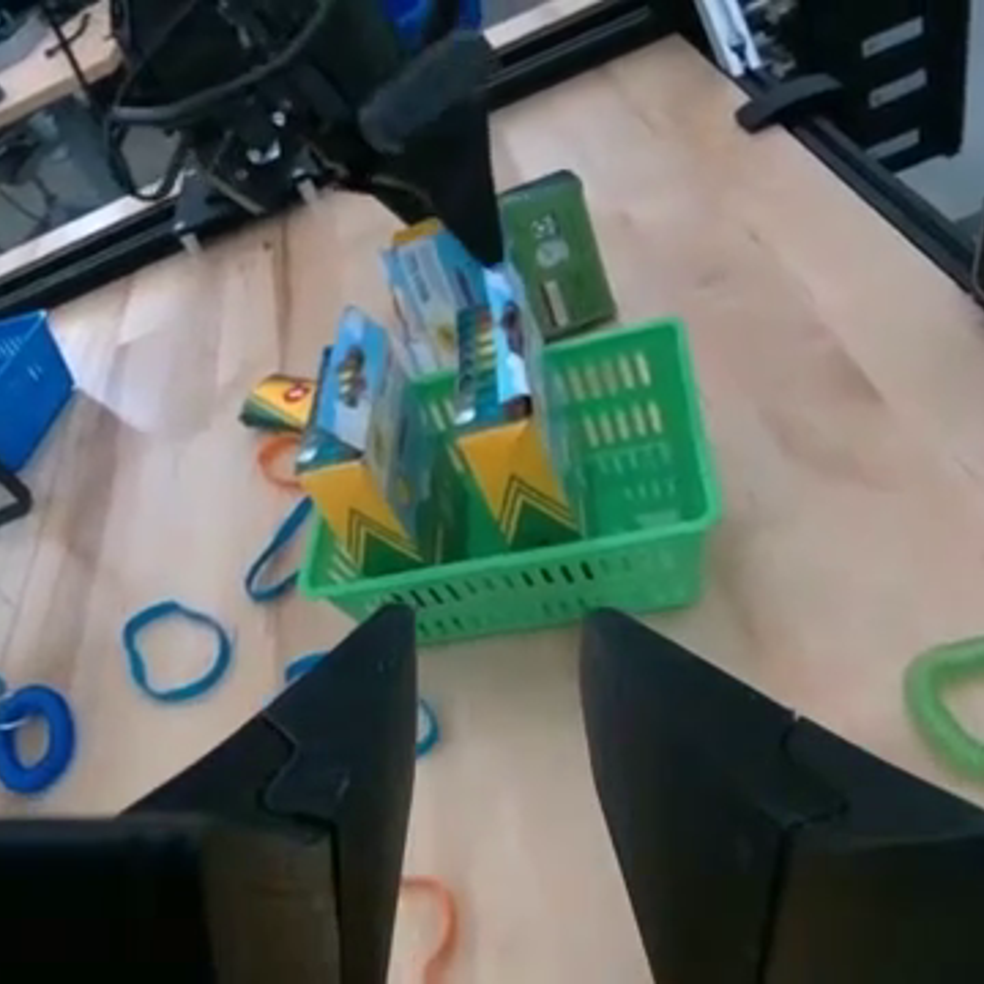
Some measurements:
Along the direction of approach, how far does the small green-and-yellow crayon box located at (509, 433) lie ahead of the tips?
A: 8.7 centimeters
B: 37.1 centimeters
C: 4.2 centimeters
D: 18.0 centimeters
D
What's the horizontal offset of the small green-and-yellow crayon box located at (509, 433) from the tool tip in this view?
right 1.7 centimeters
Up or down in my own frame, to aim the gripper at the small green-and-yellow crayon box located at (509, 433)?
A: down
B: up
A
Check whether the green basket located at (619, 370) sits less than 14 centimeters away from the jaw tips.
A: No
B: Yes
A
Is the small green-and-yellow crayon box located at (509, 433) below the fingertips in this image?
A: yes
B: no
B
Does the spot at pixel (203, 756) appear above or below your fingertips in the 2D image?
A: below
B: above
A
